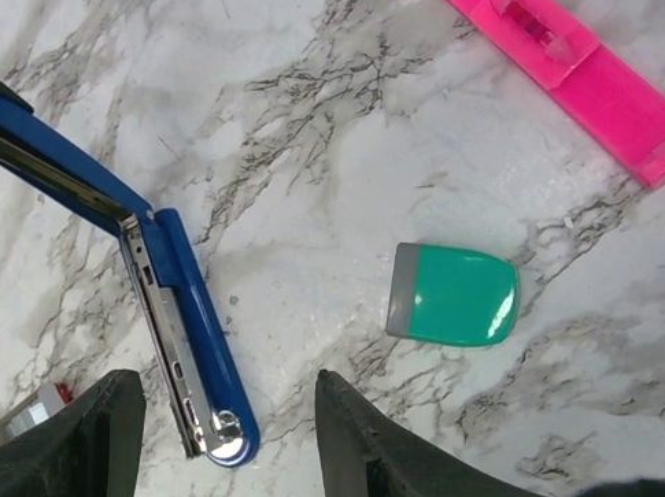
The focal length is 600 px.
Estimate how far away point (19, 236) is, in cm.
41.9
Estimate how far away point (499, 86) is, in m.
0.26
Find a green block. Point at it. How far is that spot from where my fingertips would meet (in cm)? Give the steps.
Where the fingertips would meet: at (226, 384), depth ~ 14.9 cm
Green block: at (455, 285), depth ~ 25.4 cm
Ahead = object depth - fingertip depth = 25.4 - 14.9 = 10.5 cm
Right of the fingertips ~ 9.4 cm
Down from the fingertips ~ -2.9 cm
Straight-line distance = sqrt(ahead**2 + right**2 + down**2) = sqrt(10.5**2 + 9.4**2 + (-2.9)**2) = 14.4 cm
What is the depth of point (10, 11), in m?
0.41
